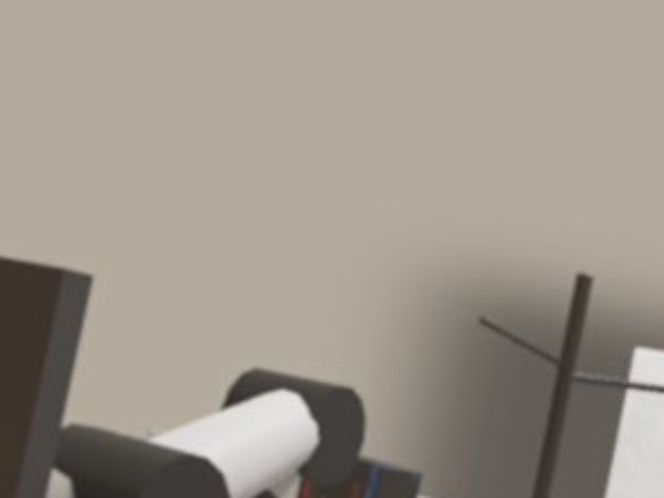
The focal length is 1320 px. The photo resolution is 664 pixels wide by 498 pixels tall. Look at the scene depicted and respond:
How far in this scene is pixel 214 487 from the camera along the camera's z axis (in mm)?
855

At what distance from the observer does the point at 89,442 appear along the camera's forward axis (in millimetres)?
858

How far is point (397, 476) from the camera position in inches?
58.44

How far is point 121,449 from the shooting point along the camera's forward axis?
33.23 inches

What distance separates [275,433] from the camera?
1.103m
